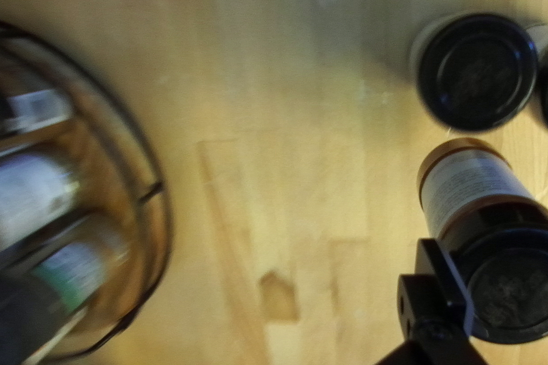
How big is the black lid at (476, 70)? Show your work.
Real size ≈ 4.2 cm
Opposite edges: (440, 31), (516, 113)
Size in pixels = √((516 - 440)² + (113 - 31)²) = 112 px
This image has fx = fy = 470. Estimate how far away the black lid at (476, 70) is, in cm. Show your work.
Distance from the camera = focal length × real size / size in pixels = 470 × 4.2 / 112 = 17.6 cm
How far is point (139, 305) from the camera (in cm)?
35.1
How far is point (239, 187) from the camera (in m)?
0.326
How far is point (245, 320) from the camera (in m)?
0.376
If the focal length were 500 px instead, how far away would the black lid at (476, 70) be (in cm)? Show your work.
Distance from the camera = focal length × real size / size in pixels = 500 × 4.2 / 112 = 18.8 cm
